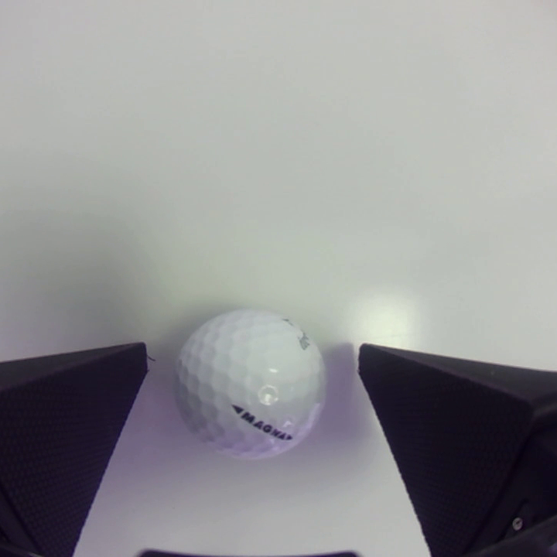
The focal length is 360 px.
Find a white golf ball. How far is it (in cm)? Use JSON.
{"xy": [251, 366], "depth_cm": 8.3}
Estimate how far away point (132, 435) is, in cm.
11.3
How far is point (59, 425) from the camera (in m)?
0.061
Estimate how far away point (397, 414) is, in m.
0.084
